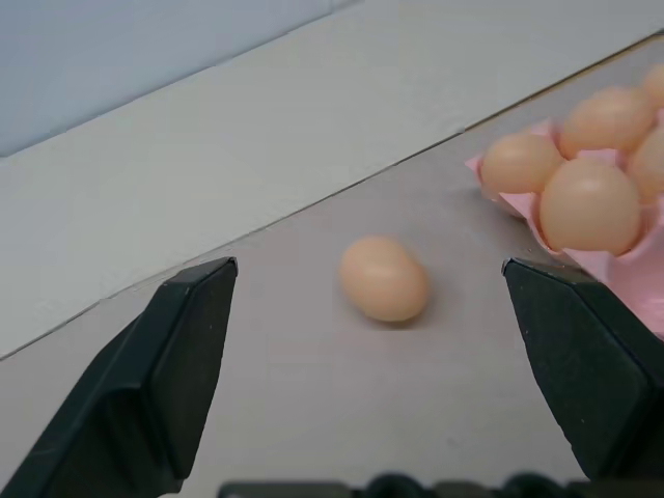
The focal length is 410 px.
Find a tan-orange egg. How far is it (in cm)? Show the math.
Position in the image: (384, 279)
Endpoints: (351, 246), (417, 313)
Span in the image = √((417 − 351)² + (313 − 246)²) = 94 px
True span ≈ 4.3 cm
Distance = focal length × true span ÷ span in the image = 410 × 4.3 ÷ 94 = 18.8 cm
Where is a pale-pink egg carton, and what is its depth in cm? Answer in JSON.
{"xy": [633, 274], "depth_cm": 16.2}
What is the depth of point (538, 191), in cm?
19.1
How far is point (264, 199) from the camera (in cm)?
28.2
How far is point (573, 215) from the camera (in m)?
0.17
